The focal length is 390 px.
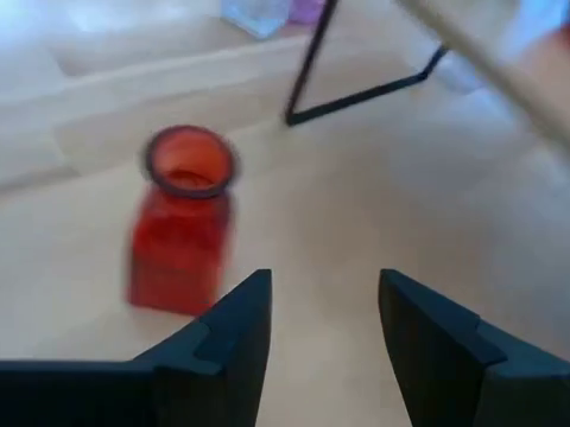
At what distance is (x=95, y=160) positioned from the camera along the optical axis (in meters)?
0.262

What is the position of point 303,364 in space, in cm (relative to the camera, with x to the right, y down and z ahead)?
(1.1, 9.1, 22.8)

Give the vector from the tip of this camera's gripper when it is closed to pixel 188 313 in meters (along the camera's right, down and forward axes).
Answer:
(-0.067, 0.038, 0.114)

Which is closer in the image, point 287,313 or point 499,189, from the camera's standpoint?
point 287,313

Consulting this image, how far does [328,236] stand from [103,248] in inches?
5.90

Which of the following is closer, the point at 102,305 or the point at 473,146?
the point at 102,305

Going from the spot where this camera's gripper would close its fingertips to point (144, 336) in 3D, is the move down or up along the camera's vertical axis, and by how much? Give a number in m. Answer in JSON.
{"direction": "down", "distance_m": 0.047}

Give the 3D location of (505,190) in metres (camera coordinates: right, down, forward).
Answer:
(0.212, -0.022, 0.367)

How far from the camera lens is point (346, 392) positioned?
22.6 centimetres

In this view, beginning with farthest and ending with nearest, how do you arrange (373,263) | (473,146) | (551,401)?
(473,146) > (373,263) > (551,401)

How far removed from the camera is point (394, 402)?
0.231 m

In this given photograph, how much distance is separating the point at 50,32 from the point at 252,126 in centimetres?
18.0

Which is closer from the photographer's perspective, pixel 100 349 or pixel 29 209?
pixel 100 349

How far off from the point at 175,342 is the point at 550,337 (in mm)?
325

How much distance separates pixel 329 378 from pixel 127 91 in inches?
10.09

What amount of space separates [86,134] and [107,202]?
0.059m

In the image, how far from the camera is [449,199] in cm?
33.9

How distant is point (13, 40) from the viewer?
298 mm

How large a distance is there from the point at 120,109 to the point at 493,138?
0.367m

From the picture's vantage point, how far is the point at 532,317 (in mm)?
294

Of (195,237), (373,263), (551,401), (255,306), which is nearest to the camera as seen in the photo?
(551,401)

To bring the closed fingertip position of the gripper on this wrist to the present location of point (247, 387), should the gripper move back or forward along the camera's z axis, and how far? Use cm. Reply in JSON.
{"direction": "back", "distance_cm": 3.7}

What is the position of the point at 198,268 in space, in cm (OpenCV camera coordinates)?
(-4.3, 2.8, 19.4)

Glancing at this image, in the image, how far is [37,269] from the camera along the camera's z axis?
0.703ft

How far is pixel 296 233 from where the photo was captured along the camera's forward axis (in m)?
0.276

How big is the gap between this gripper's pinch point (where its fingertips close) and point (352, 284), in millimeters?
164

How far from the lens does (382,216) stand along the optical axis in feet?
1.007
